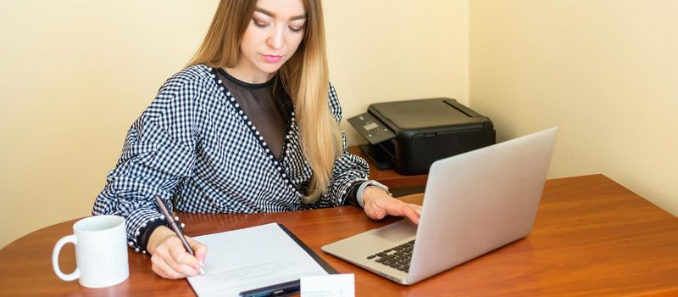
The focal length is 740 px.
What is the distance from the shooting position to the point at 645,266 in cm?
127

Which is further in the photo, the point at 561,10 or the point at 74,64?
the point at 74,64

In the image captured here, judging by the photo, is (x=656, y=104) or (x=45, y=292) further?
(x=656, y=104)

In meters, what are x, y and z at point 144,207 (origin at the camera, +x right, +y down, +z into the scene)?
(-0.38, 0.12, 1.45)

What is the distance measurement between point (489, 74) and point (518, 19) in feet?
0.98

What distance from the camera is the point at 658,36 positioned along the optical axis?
1607 millimetres

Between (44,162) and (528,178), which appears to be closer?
(528,178)

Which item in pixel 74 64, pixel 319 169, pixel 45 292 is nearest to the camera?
pixel 45 292

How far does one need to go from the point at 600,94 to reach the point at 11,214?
6.40 feet

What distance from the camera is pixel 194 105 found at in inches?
62.2

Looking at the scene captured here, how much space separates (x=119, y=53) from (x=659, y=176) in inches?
67.1

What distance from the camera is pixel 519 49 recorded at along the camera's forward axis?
225 centimetres

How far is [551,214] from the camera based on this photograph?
1.54m

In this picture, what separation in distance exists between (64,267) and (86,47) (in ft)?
4.28

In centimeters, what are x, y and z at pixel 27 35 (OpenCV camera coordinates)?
(-102, -37, 240)

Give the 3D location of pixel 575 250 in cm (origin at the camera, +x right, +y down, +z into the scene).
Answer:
(43, 19, 134)

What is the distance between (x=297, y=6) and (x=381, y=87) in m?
1.11

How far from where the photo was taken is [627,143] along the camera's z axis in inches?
69.0

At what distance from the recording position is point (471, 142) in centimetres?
226

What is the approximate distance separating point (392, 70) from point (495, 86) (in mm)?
393

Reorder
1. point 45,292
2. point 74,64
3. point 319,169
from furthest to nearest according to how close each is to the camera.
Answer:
point 74,64 > point 319,169 > point 45,292

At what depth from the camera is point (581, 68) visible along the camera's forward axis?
191cm

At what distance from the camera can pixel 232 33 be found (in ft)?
5.31
